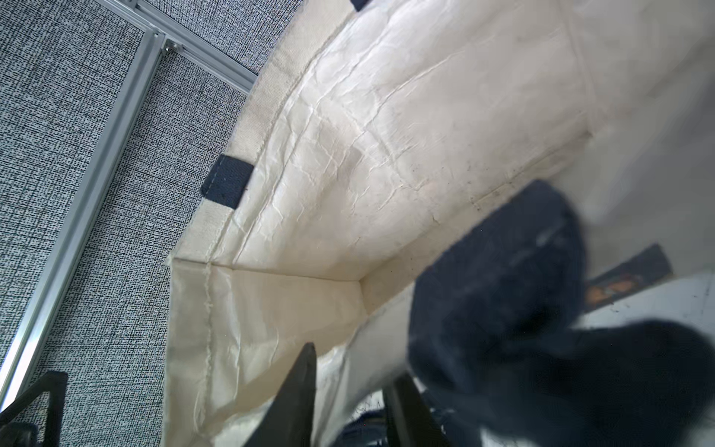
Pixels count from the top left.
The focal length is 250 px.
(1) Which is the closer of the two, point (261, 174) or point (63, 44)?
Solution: Point (261, 174)
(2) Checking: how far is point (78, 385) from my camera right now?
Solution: 45.1 centimeters
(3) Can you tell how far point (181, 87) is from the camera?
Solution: 52.1 centimeters
